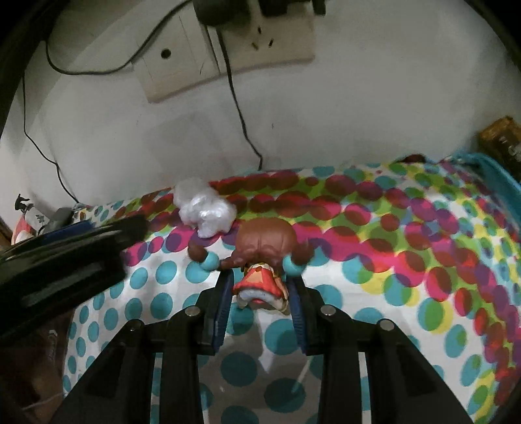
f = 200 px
The actual distance between the brown-haired figurine @ <265, 247> and the white wad @ <204, 208> is close to 82 millimeters.
Measured across, the white wad comes to 41 millimeters.
Between the white wad and the brown-haired figurine, the one closer to the camera is the brown-haired figurine.
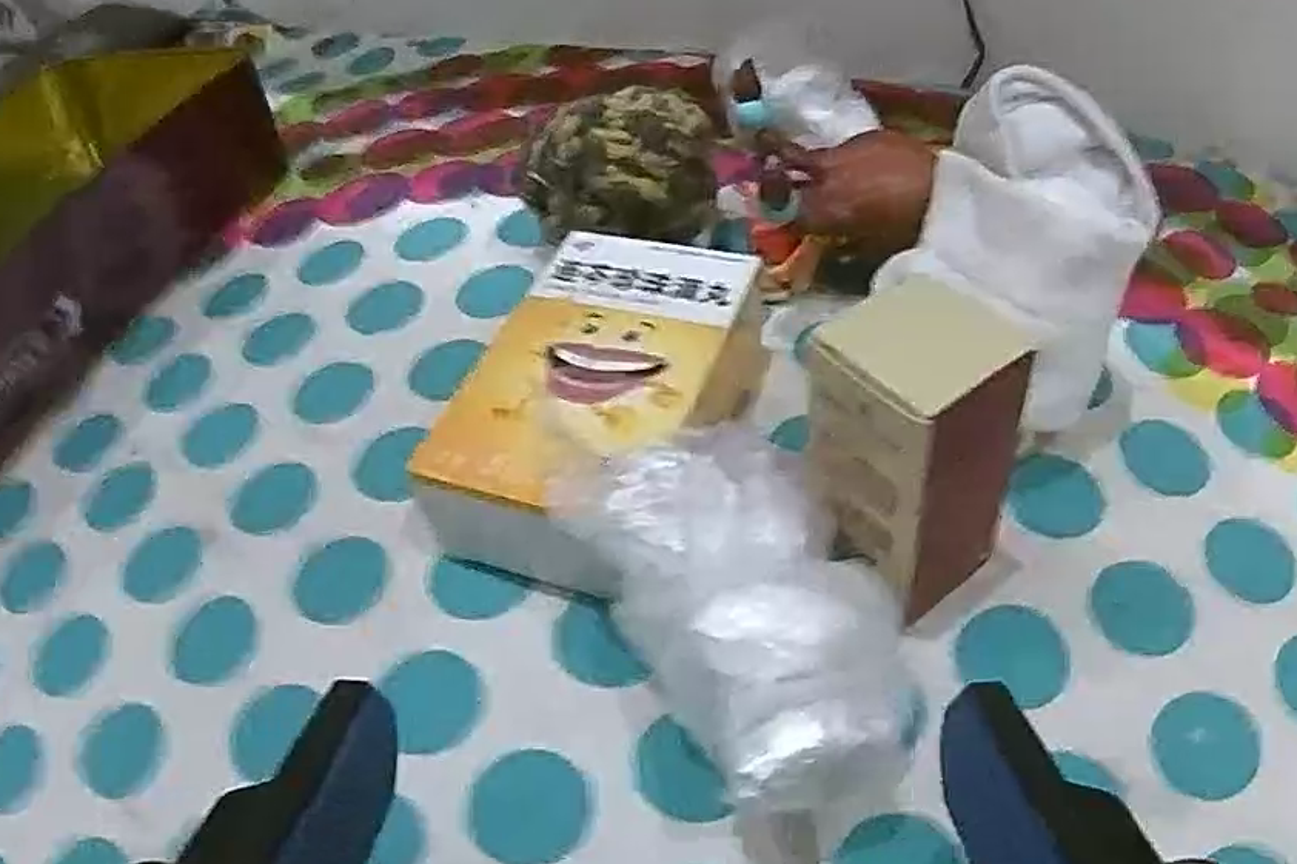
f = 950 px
The actual distance between the yellow box @ <586, 391> and the brown box @ <917, 453> is close to 77 millimeters.
Measured across, the plastic-wrapped bottle comes to 36 millimeters.
Between the yellow box @ <586, 391> and the plastic-wrapped bottle, the one closer to the camera is the plastic-wrapped bottle.
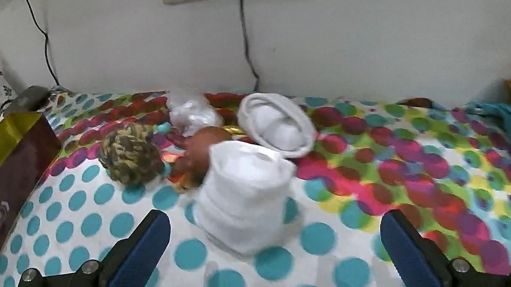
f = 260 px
Measured across, the rolled white sock comes to 49 millimeters.
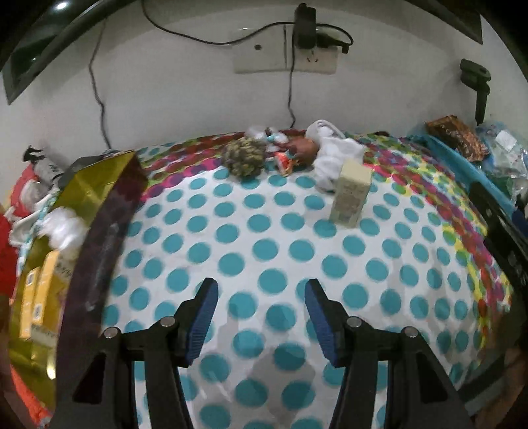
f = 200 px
Measured across, the knitted olive ball comes to 51 millimeters.
